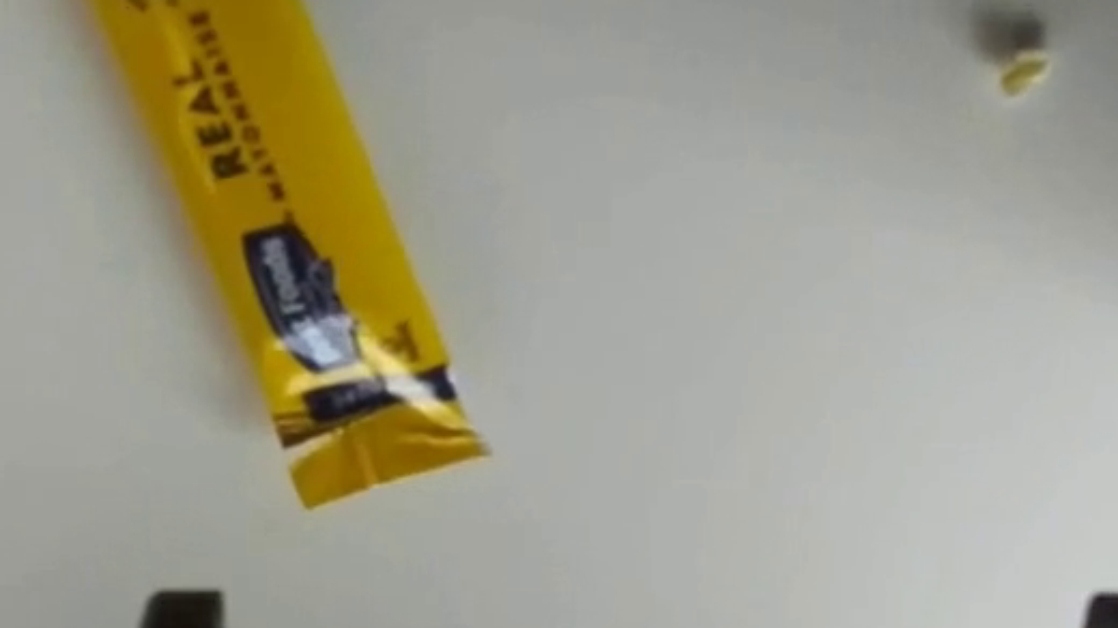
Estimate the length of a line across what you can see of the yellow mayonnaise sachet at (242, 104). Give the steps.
Real size ≈ 2.5 cm
Edges: (149, 140), (330, 71)
Apparent size = √((330 - 149)² + (140 - 71)²) = 194 px
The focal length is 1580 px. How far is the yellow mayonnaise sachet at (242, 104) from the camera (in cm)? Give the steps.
Depth = focal length × real size / apparent size = 1580 × 2.5 / 194 = 20.4 cm
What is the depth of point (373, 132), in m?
0.21
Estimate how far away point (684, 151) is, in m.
0.21
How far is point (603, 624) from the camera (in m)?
0.25
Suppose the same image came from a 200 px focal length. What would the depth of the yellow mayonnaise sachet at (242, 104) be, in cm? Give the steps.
Depth = focal length × real size / apparent size = 200 × 2.5 / 194 = 2.6 cm
